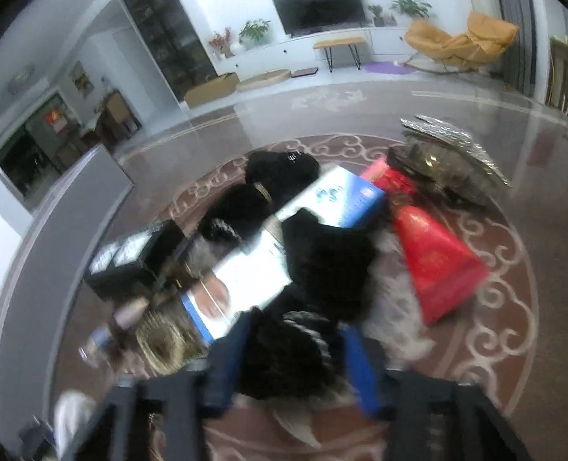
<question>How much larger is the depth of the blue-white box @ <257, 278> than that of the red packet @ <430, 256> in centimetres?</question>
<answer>around 2.4 cm</answer>
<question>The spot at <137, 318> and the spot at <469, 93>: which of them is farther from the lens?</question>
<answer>the spot at <469, 93></answer>
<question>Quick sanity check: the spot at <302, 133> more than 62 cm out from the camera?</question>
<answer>no</answer>
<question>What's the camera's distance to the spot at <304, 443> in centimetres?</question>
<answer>around 9.1 cm</answer>
